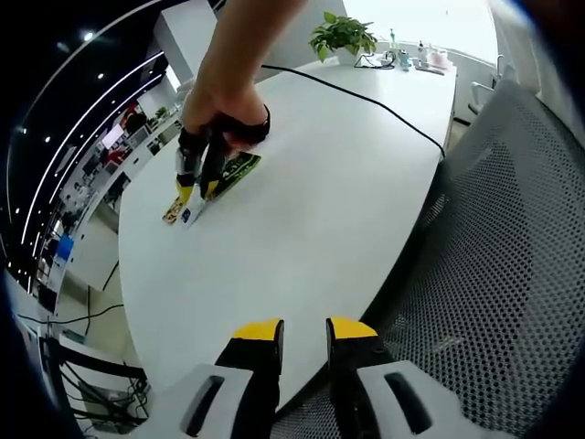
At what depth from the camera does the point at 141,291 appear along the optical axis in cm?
23.7

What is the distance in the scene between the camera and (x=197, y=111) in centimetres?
15.8

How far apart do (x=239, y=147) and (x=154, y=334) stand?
28.5cm

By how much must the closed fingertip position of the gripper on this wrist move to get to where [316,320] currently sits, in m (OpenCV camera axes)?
(0.016, 0.029, 0.033)

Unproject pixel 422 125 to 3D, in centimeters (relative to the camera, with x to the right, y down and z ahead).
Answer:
(23.3, -20.3, 27.9)

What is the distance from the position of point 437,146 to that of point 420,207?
0.491 ft

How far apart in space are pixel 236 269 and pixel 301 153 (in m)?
0.21

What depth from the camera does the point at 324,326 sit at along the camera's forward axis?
15.3 cm

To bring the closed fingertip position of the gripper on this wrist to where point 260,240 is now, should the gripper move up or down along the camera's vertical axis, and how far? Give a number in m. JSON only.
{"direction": "up", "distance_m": 0.038}

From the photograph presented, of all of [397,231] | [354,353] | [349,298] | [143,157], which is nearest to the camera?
[354,353]

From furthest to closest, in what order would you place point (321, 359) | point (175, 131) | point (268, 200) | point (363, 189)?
point (175, 131) → point (268, 200) → point (363, 189) → point (321, 359)

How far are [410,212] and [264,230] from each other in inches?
6.79

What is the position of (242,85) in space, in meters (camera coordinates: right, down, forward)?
(-0.054, -0.133, 0.134)

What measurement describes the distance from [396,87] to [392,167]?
449 mm

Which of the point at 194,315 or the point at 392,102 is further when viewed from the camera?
the point at 392,102

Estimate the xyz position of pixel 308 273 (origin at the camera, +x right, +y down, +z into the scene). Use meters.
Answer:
(0.006, 0.042, 0.185)

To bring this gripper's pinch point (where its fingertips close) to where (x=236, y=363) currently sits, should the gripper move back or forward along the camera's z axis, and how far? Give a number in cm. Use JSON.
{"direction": "back", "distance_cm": 6.3}

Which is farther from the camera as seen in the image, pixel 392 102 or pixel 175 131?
pixel 175 131

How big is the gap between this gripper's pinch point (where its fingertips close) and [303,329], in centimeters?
4.9

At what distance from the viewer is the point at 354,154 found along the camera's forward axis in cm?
27.2

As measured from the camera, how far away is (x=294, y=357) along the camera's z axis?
143 millimetres

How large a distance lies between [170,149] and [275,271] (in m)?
0.84

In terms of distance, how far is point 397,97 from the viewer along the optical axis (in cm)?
37.7

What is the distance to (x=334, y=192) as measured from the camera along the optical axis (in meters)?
0.24

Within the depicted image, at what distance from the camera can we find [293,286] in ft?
0.60

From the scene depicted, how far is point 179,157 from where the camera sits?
0.697 feet

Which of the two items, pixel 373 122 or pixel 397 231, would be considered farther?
pixel 373 122
